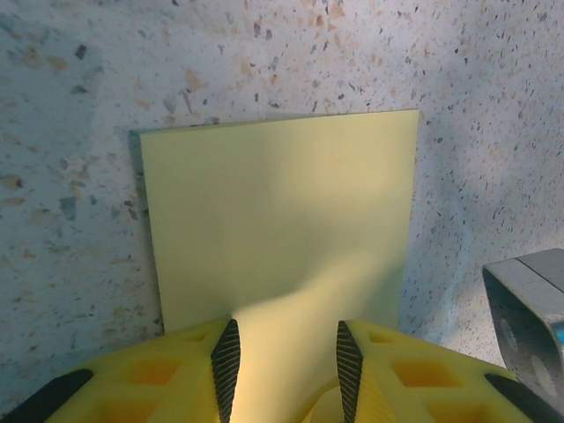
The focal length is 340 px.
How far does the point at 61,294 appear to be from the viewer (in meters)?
0.066

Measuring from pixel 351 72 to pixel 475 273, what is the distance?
0.148 meters

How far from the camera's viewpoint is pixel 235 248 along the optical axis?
0.285ft

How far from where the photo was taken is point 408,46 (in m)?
0.108

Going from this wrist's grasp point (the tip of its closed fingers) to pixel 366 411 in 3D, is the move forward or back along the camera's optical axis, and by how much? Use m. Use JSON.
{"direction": "back", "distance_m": 0.030}

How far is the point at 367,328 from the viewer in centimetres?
8.2

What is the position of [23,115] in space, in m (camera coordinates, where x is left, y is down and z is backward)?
(0.042, -0.016, -0.056)

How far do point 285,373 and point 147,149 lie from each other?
0.273 feet

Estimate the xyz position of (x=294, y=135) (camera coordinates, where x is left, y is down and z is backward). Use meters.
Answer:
(-0.003, -0.020, -0.089)

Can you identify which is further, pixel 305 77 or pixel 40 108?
pixel 305 77

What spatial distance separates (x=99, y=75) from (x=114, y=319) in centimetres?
4.9

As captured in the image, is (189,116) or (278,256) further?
(278,256)

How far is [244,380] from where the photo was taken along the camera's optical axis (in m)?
0.101

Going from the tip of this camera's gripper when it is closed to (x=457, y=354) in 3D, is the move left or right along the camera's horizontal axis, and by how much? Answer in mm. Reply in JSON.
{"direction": "right", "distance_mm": 35}

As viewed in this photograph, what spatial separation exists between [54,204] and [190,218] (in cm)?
2.6

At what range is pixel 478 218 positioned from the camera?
17.4 cm

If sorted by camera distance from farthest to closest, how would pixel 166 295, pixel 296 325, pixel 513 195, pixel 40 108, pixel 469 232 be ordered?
pixel 513 195, pixel 469 232, pixel 296 325, pixel 166 295, pixel 40 108

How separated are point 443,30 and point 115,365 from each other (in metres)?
0.137

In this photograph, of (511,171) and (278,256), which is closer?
(278,256)

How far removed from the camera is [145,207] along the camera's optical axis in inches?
2.81

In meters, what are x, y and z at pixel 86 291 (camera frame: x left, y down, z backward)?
(0.039, 0.016, -0.068)

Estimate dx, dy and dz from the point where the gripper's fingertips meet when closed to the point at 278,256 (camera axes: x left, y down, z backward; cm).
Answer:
(0.2, -2.2, -0.3)

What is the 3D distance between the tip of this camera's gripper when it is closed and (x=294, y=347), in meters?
0.020

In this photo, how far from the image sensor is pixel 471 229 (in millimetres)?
172

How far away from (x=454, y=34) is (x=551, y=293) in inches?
3.59

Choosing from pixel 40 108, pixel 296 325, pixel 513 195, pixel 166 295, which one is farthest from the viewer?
pixel 513 195

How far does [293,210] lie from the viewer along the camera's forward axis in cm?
9.5
